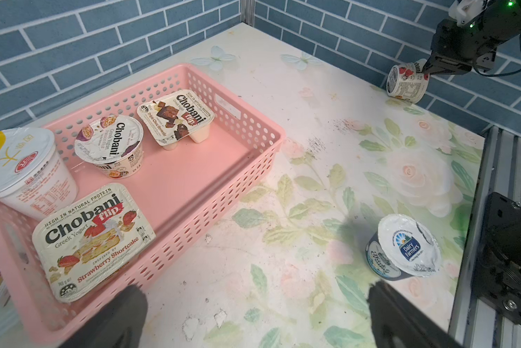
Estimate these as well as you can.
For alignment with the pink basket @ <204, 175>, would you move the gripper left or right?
Left.
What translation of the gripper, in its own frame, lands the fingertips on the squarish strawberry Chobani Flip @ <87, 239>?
200 millimeters to the left / 123 millimeters down / 143 millimeters forward.
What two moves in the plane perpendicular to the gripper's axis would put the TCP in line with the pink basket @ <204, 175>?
86 millimeters to the left / 120 millimeters down.
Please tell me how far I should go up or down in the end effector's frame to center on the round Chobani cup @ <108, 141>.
56 millimeters down.
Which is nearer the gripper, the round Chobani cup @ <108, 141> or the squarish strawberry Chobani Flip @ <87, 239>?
The squarish strawberry Chobani Flip.
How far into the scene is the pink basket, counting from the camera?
About 392 millimeters.
